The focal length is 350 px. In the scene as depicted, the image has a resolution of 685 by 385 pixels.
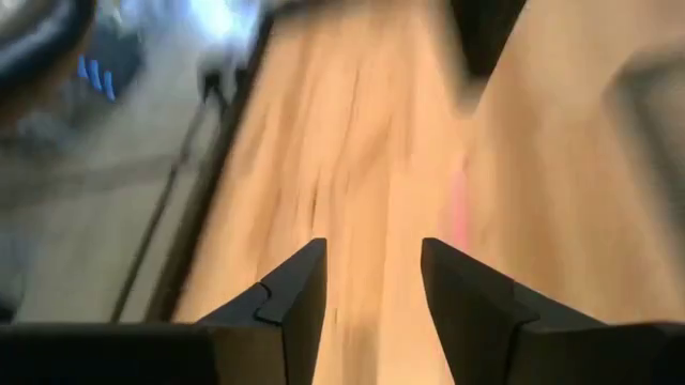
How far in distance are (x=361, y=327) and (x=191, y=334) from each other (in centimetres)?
26.1

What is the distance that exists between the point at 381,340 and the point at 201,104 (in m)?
2.470

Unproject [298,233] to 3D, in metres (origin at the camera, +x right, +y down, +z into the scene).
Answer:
(-0.048, 0.039, 0.354)

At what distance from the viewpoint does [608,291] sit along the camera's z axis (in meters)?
0.221

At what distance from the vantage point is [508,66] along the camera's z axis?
349 millimetres

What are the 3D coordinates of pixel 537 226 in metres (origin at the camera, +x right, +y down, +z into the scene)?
(0.145, 0.023, 0.260)

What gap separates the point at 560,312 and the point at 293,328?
0.160 feet

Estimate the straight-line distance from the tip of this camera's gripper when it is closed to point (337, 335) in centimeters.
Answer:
19.8

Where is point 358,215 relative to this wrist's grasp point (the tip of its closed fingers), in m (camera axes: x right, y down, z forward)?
(0.002, 0.000, 0.225)

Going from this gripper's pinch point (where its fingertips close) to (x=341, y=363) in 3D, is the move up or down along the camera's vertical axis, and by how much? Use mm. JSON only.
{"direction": "down", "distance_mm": 112}

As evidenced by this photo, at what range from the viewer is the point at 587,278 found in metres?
0.229

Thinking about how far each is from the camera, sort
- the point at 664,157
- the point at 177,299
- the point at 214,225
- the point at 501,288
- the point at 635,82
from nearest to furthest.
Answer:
1. the point at 501,288
2. the point at 664,157
3. the point at 635,82
4. the point at 177,299
5. the point at 214,225

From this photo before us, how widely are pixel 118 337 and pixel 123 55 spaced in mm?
3795

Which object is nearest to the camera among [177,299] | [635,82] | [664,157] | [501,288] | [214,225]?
[501,288]

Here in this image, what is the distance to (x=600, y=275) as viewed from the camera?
22.7 cm

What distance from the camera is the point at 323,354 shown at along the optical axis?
27.9 centimetres

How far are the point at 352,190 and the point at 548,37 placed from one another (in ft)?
0.822

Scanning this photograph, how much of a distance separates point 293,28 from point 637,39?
47.3 cm

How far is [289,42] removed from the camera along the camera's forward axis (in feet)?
1.872

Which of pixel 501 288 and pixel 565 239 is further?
pixel 565 239

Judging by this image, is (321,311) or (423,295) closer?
(321,311)

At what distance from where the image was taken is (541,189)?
0.272m

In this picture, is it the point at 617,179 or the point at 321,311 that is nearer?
the point at 321,311

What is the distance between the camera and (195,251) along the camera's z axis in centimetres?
40.4

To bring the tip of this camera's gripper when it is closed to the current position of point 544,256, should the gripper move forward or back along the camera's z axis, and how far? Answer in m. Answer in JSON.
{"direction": "forward", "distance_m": 0.138}

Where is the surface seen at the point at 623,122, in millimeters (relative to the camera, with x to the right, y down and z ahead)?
(220, -58, 271)

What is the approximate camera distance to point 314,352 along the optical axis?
88 millimetres
